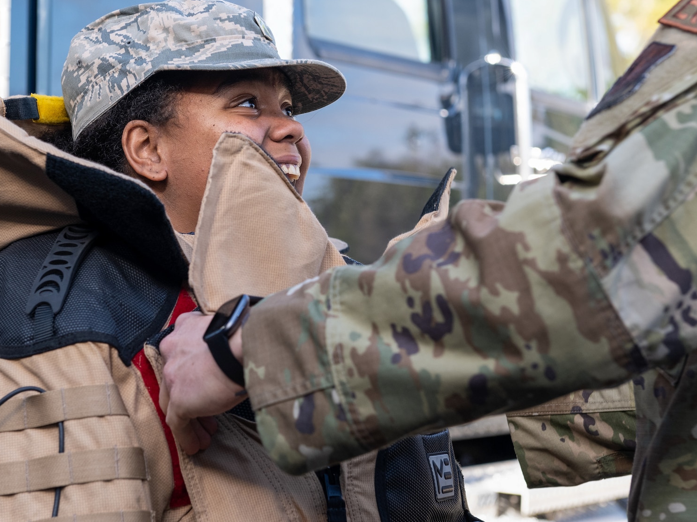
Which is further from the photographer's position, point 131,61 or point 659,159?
point 131,61

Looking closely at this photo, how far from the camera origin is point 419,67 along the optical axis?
324cm

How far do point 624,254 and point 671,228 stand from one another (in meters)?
0.06

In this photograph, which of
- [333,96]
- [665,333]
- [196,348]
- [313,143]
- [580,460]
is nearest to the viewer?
[665,333]

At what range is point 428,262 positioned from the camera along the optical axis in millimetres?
1018

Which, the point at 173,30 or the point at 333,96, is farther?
the point at 333,96

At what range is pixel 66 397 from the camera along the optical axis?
3.89 feet

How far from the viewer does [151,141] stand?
1.79 metres

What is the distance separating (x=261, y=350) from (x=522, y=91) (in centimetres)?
259

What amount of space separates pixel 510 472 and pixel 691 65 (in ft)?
6.19

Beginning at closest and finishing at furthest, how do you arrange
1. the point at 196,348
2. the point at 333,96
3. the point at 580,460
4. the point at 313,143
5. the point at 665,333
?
the point at 665,333 → the point at 196,348 → the point at 580,460 → the point at 333,96 → the point at 313,143

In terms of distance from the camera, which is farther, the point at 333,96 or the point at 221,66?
the point at 333,96

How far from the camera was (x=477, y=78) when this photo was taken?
3.39m

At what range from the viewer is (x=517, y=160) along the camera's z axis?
3453 mm

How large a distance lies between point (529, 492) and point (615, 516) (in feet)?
1.80

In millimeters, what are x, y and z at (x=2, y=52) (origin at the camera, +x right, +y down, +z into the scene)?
(-856, -517, 2070)

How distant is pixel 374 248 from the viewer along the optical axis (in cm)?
303

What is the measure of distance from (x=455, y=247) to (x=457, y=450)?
6.00ft

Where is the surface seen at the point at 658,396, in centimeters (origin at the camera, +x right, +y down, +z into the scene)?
(45, 20, 124)

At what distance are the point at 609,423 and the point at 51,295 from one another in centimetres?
103

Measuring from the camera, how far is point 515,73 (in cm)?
340

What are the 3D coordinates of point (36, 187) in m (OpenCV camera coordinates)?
(-0.54, -0.13, 1.44)

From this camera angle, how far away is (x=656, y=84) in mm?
1035
